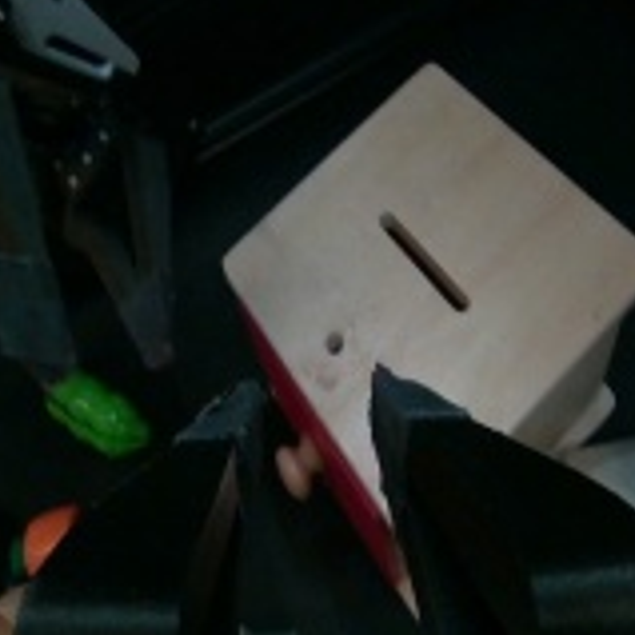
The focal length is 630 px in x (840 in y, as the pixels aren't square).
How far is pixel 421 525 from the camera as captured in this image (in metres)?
0.122

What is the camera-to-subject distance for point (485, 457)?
0.333 feet

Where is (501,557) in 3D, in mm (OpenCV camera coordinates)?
(24, 24, 84)

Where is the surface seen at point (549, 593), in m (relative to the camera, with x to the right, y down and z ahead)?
(0.027, 0.024, 0.074)

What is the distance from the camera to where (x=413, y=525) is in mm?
123

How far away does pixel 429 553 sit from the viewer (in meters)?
0.119

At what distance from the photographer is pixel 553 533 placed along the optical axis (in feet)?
0.272

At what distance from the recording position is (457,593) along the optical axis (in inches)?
4.50

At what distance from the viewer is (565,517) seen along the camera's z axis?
0.086 metres

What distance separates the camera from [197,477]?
96 millimetres

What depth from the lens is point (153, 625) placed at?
0.229 ft
